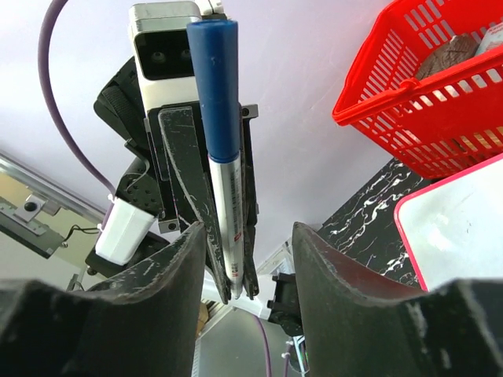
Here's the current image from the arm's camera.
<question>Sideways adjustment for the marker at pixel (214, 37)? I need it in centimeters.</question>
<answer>Maybe 1.1 cm to the left.</answer>
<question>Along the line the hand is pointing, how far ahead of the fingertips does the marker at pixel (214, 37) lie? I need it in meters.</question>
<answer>Roughly 0.015 m ahead of the tips.</answer>
